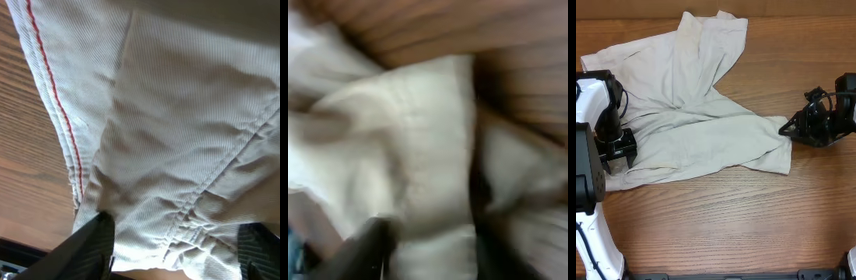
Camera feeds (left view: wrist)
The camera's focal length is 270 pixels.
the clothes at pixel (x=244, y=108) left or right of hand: Right.
